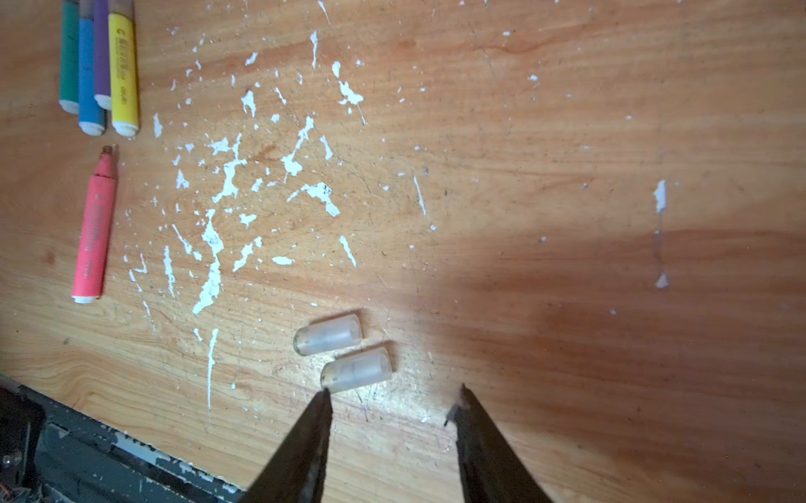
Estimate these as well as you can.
The span of the translucent pen cap at <362, 369> along its longest direction is four centimetres.
From the camera's viewpoint, the closer of the translucent pen cap at <362, 369> and the pink pen at <90, 263> is the translucent pen cap.
The real-world distance between the yellow pen at <121, 27> and the pink pen at <90, 263> is approximately nineteen centimetres.
